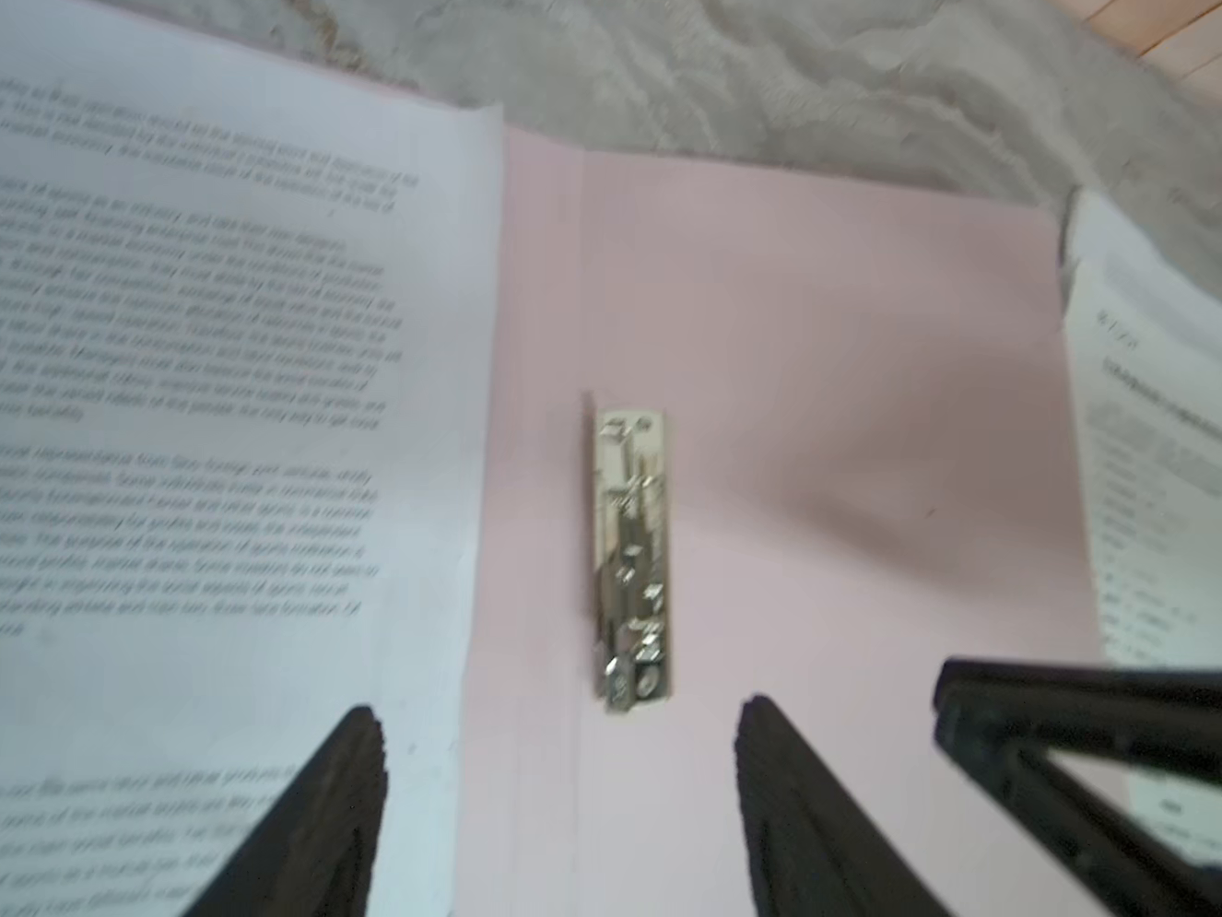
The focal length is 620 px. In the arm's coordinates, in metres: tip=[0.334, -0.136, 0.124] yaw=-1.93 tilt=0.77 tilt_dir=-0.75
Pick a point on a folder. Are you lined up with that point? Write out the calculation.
Folder: at (840, 384)
Going straight down, the gripper lands at: (425, 634)
Error right in the picture ≈ 0.184 m
Error up in the picture ≈ 0.091 m
Picture right, in the arm's axes = (cos(yaw), sin(yaw)) = (cos(-1.93), sin(-1.93)) = (-0.352, -0.936)
Picture up, in the arm's axes = (-sin(yaw), cos(yaw)) = (0.936, -0.352)
Move = error right × picture right + error up × picture up = 0.184 × (-0.352, -0.936) + 0.091 × (0.936, -0.352) = (0.020, -0.204) m
Target = tip + move = (0.334, -0.136) + (0.020, -0.204) = (0.354, -0.340) m
Distance to move = √(0.020² + (-0.204)²) = 0.205 m
Lined up (within 0.02 m)? 0.205 ≥ 0.02, so no
